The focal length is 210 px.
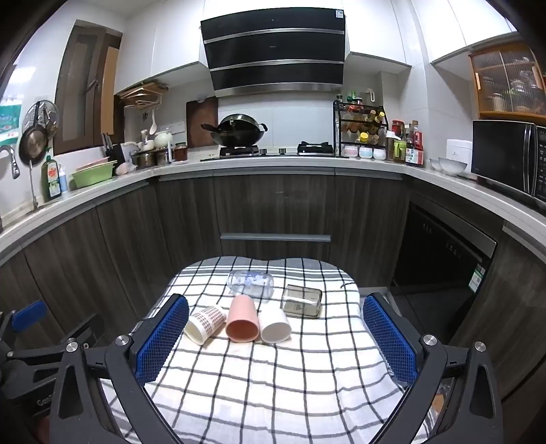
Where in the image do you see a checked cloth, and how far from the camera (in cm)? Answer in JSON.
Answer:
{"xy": [273, 376], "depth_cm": 34.4}

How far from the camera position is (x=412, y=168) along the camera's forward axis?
30.81 inches

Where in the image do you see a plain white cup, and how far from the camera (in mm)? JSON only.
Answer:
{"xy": [275, 323], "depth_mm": 406}

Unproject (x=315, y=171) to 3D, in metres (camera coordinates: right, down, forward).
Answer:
(0.186, -0.290, 0.933)

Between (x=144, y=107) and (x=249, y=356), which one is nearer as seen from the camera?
(x=249, y=356)

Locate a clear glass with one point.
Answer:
(251,282)

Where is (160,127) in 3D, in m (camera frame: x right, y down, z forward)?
(-0.960, -0.887, 1.389)

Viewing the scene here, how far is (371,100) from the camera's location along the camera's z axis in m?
1.078

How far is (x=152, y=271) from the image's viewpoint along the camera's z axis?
3.445ft

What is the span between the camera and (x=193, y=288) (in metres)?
0.606

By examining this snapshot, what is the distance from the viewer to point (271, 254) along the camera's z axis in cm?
114.0

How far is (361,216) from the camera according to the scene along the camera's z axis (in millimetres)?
994

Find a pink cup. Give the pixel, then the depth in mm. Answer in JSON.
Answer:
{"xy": [241, 318], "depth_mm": 408}

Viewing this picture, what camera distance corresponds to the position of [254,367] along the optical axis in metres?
0.363

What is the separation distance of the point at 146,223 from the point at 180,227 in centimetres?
21.2

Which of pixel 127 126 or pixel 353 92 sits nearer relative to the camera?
pixel 353 92

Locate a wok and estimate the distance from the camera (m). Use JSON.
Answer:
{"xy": [239, 133], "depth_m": 1.061}

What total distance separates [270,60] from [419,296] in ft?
5.090

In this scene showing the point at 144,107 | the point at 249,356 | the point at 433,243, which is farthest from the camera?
the point at 144,107

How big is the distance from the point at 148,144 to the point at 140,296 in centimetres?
113.1

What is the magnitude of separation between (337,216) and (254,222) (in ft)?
1.385

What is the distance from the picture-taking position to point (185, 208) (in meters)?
1.077

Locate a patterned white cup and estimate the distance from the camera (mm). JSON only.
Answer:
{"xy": [205, 323], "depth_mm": 411}
